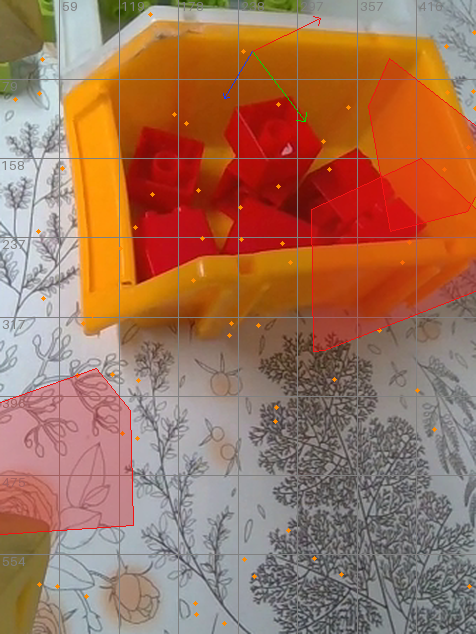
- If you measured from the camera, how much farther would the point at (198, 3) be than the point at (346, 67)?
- 5.7 centimeters
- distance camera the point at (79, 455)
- 23.3 centimeters
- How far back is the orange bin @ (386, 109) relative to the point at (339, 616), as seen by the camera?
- 4.9 centimeters
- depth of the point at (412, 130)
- 27.0 centimeters
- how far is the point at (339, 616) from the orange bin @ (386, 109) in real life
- 24.2 centimeters
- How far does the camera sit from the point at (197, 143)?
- 27.0 centimeters
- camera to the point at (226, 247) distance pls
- 24.8 centimeters
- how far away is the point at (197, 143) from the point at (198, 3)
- 11.2 centimeters
